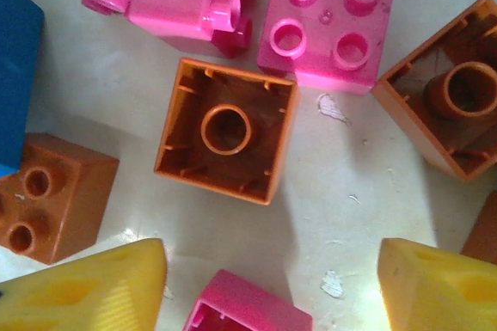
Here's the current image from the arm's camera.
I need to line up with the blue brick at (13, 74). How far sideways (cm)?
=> Best guess: 7.7 cm to the left.
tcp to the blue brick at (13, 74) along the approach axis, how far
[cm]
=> I'd say 2.9 cm.
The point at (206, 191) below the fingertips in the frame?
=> No.
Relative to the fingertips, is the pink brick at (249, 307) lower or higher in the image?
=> In the image, the pink brick at (249, 307) appears lower than the fingertips.
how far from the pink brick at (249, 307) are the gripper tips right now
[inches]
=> The fingertips are 0.6 in from the pink brick at (249, 307).
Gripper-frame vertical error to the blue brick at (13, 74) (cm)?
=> The up/down offset of the blue brick at (13, 74) from the tool axis, in the end effector's frame, is 4.3 cm up.
